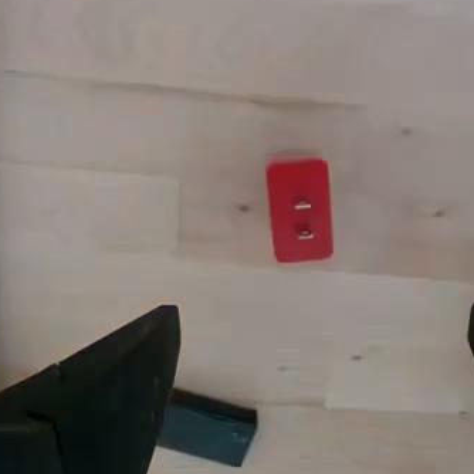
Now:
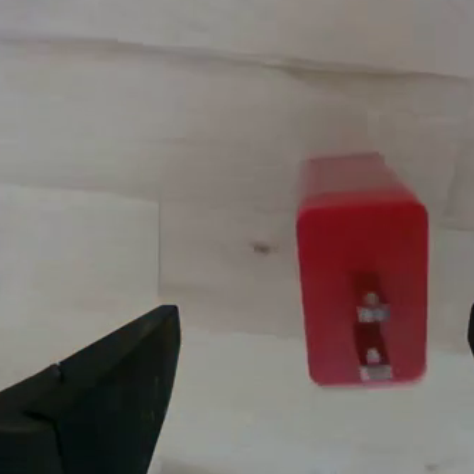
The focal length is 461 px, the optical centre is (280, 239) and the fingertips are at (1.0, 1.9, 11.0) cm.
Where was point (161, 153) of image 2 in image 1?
[177, 151]
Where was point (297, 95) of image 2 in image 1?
[259, 117]
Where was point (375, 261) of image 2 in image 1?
[304, 192]
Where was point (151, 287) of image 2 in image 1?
[170, 237]
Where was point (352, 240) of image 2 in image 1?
[292, 177]
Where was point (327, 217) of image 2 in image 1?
[280, 166]
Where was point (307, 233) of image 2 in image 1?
[271, 173]
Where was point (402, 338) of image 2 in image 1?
[319, 223]
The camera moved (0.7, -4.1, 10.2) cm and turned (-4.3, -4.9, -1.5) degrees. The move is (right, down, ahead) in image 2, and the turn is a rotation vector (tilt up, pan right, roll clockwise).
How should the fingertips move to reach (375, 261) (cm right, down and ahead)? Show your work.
Same point in image 1: (304, 192)
Lens distortion: small
Without the rotation = (304, 192) rotated by (4.3, 4.9, 1.5) degrees = (346, 157)
Parallax in y = 157 − 261 = -104 px
Pixels from centre = 157 − 239 = -82 px
Depth = (focal length × move down − pixels from centre × move ahead) ÷ parallax = (461 × (-4.1) − (-82) × 10.2) ÷ (-104) = (-1890.1 − (-836.4)) ÷ (-104) = -1053.7 ÷ (-104) = 10.1 cm
Right of the camera = (x − centre x) × depth ÷ focal length = (375 − 280) × 10.1 ÷ 461 = 2.1 cm
Down from the camera = (y − centre y) × depth ÷ focal length = (261 − 239) × 10.1 ÷ 461 = 0.5 cm
Offset = (right, down, depth) − fingertips = (2.1, 0.5, 10.1) − (1.0, 1.9, 11.0) = (1.1, -1.4, -0.9) cm
Would the fingertips close on that exact spot? maybe
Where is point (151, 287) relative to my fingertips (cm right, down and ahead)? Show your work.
Same point in image 1: (170, 237)
Lens distortion: small
Without the rotation = (170, 237) rotated by (4.3, 4.9, 1.5) degrees = (211, 200)
Parallax in y = 200 − 287 = -87 px
Pixels from centre = 200 − 239 = -39 px
Depth = (focal length × move down − pixels from centre × move ahead) ÷ parallax = (461 × (-4.1) − (-39) × 10.2) ÷ (-87) = (-1890.1 − (-397.8)) ÷ (-87) = -1492.3 ÷ (-87) = 17.2 cm
Right of the camera = (x − centre x) × depth ÷ focal length = (151 − 280) × 17.2 ÷ 461 = -4.8 cm
Down from the camera = (y − centre y) × depth ÷ focal length = (287 − 239) × 17.2 ÷ 461 = 1.8 cm
Offset = (right, down, depth) − fingertips = (-4.8, 1.8, 17.2) − (1.0, 1.9, 11.0) = (-5.8, -0.1, 6.2) cm
Would the fingertips close on that exact spot? no
